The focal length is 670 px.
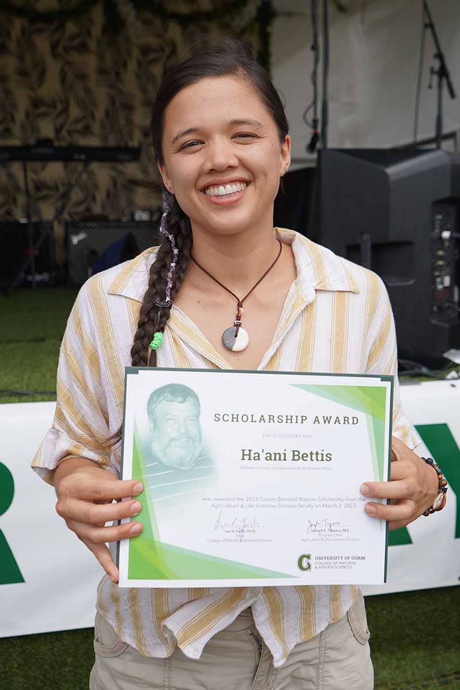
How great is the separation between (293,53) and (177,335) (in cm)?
574

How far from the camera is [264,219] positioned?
0.95 metres

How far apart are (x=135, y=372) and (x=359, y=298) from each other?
360 millimetres

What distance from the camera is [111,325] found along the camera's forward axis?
3.00 feet

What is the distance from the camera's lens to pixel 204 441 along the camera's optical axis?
2.58 feet

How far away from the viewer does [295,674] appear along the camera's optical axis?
944mm

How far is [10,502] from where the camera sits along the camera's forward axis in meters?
1.46

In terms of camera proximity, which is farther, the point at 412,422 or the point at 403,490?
the point at 412,422

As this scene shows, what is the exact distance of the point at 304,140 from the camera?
19.7 ft

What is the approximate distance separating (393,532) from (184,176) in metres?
1.11

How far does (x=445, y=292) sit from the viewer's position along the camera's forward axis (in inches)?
94.5

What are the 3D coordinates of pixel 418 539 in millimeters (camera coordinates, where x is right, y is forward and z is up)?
(471, 1661, -484)

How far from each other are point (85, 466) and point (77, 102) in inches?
301

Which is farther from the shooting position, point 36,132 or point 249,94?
point 36,132

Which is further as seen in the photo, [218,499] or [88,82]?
[88,82]

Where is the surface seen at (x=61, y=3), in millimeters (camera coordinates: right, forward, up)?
(-1828, 7234, 3715)

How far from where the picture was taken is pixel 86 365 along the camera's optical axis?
3.02ft

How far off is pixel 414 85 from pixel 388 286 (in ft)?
10.9

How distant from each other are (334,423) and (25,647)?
120cm

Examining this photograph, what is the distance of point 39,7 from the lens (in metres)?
7.27

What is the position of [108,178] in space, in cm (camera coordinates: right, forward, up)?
(-144, 795, 199)

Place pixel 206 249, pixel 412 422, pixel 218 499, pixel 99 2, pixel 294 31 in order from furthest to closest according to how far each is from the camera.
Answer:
pixel 99 2 > pixel 294 31 > pixel 412 422 > pixel 206 249 > pixel 218 499

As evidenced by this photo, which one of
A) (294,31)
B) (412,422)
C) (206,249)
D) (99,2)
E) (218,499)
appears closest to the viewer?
(218,499)
